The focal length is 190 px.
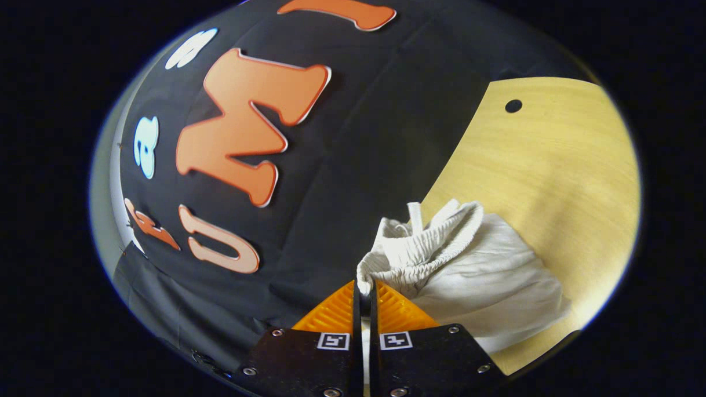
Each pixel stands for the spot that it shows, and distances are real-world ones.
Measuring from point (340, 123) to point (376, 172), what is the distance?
0.166m

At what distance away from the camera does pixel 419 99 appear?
0.389 meters

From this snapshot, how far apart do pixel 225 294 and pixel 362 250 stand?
786mm

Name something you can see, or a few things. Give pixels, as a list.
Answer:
- gathered waistband [418,250]

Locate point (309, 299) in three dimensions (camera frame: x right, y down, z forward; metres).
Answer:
(-0.203, 0.511, 0.704)

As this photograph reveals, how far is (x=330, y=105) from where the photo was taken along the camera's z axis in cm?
36.3

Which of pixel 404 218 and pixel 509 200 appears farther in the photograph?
pixel 404 218

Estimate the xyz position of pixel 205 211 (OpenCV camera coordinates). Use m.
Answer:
(-0.458, 0.043, 0.439)

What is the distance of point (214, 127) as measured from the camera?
0.331 m

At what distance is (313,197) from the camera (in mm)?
469

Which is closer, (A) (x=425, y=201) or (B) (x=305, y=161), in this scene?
(B) (x=305, y=161)

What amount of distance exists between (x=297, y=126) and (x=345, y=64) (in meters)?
0.204

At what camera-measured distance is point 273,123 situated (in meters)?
0.357

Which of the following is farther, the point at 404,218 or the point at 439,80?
the point at 404,218

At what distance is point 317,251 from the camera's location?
577 millimetres

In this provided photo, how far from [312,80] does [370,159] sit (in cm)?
25.8

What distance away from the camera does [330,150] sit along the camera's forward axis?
0.415 m

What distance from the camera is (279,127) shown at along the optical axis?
364 mm
